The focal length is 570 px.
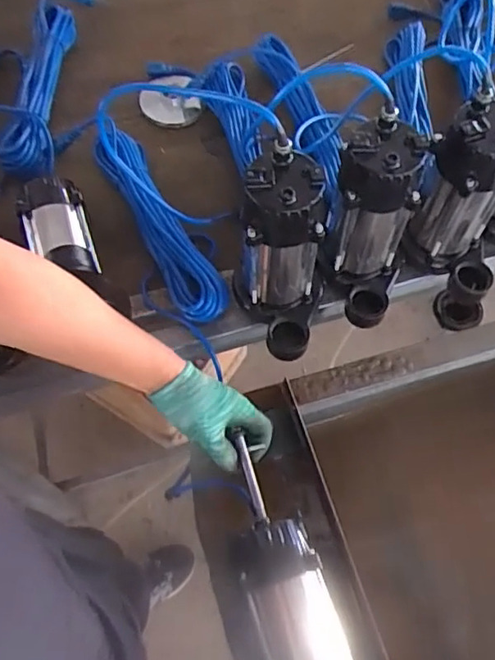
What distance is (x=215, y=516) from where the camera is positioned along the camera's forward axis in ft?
2.095

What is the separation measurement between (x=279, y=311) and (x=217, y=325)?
3.49 inches

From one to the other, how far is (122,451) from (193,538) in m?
0.291

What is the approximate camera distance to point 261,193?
0.608 m

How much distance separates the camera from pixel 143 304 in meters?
0.810

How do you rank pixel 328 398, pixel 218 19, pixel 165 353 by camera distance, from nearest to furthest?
pixel 165 353 < pixel 328 398 < pixel 218 19

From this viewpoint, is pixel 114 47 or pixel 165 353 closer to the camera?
pixel 165 353

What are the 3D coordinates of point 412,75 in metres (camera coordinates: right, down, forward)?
(0.267, -0.410, 0.929)

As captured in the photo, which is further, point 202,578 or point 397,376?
point 202,578

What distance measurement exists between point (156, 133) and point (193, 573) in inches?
38.64

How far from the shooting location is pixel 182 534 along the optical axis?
146.4 centimetres

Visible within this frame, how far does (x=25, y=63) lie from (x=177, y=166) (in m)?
0.336

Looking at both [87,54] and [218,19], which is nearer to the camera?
[87,54]

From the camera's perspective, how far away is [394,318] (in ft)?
5.784

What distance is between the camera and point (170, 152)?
3.232ft

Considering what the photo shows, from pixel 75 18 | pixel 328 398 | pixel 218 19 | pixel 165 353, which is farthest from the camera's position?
pixel 218 19

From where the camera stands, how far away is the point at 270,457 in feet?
2.360

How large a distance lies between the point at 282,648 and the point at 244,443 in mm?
213

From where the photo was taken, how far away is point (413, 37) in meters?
1.028

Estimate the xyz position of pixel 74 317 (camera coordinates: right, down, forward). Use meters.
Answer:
(-0.164, -0.011, 0.547)

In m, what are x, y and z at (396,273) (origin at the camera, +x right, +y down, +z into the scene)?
(0.214, -0.081, 0.821)

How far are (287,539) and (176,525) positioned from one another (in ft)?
3.098

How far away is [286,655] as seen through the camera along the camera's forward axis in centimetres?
56.2
